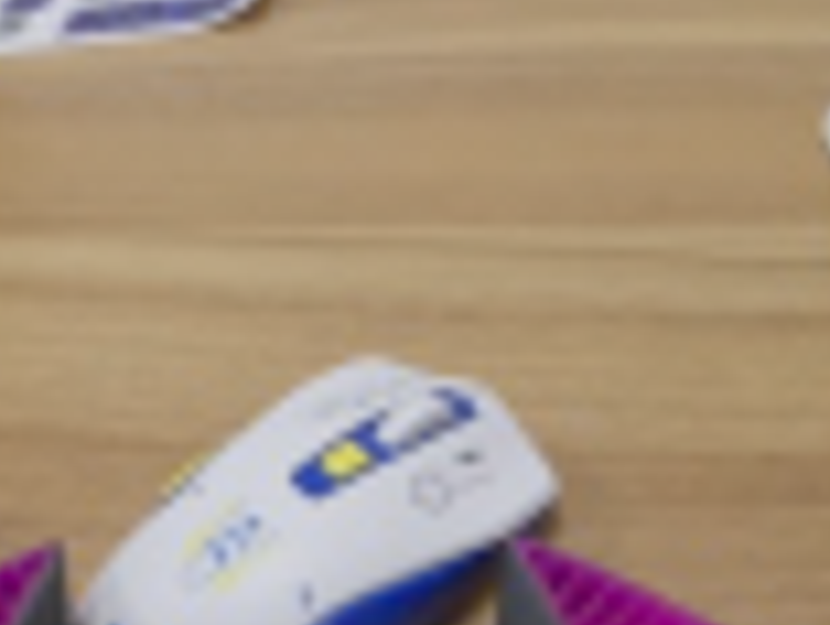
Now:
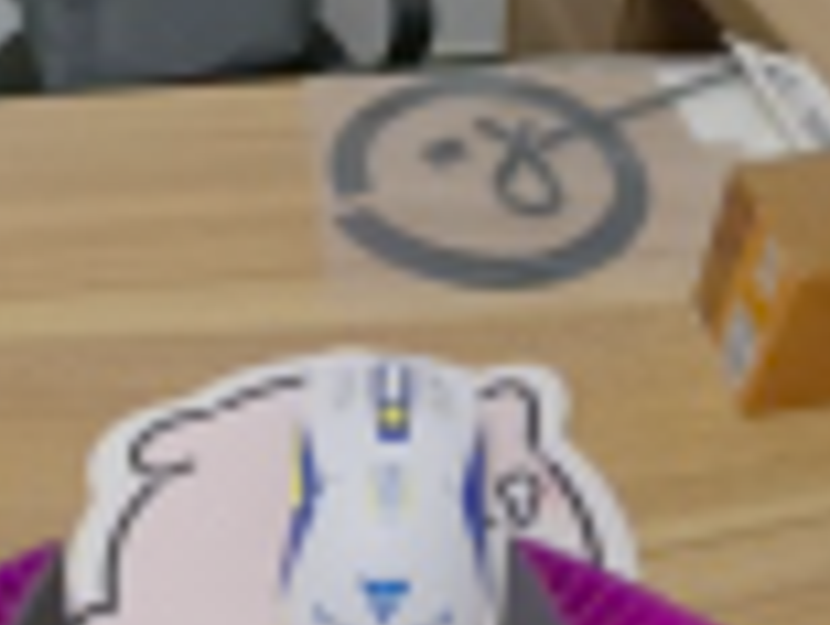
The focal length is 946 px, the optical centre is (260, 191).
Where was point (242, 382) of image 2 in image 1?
out of view
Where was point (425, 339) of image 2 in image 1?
out of view
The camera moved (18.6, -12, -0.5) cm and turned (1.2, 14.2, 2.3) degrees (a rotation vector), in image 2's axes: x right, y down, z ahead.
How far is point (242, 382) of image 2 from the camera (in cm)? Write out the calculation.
Same point in image 1: out of view, so can't triangulate
Depth ≈ 36.5 cm
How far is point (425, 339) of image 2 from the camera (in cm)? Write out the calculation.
Same point in image 1: out of view, so can't triangulate
Depth ≈ 38.1 cm
